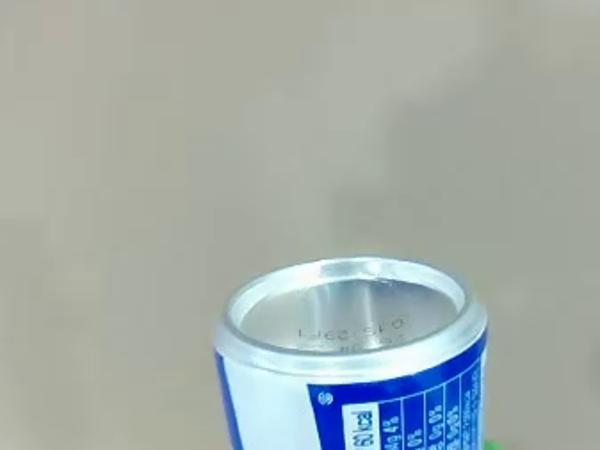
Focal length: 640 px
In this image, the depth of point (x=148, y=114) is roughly 12.8 in.
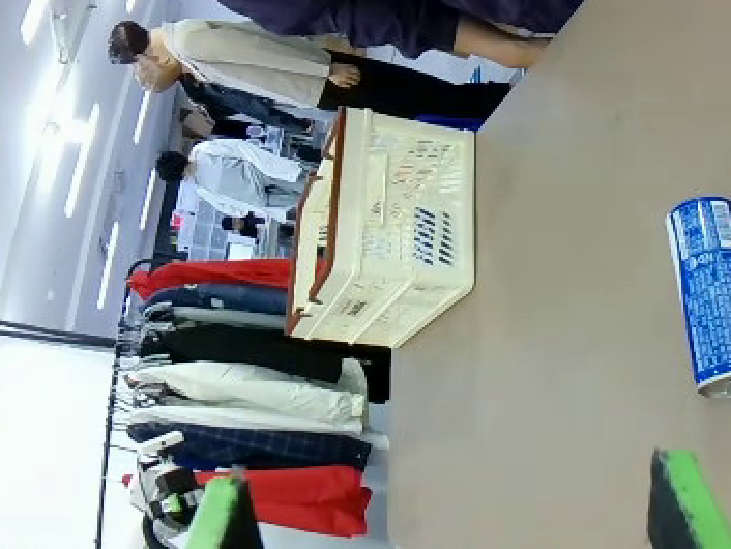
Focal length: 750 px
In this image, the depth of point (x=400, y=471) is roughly 48.7 in.
